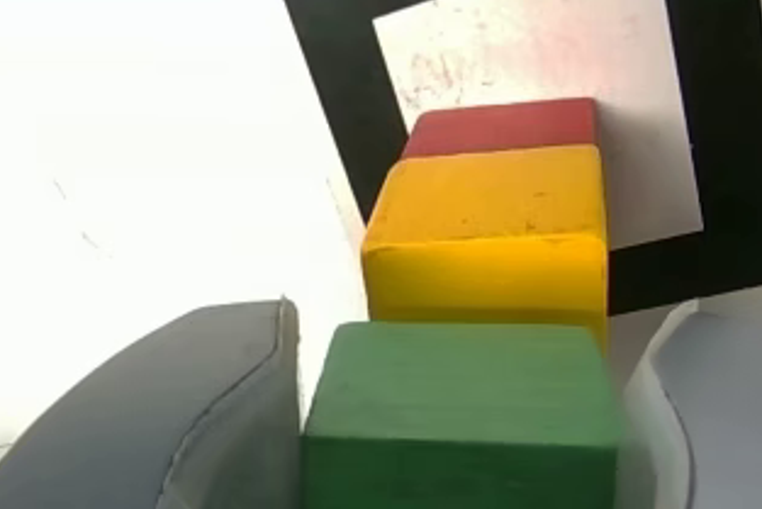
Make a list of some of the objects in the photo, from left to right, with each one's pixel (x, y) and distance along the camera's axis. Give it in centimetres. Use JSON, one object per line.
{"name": "yellow block", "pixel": [500, 237], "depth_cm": 15.0}
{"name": "red block", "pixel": [548, 122], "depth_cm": 20.6}

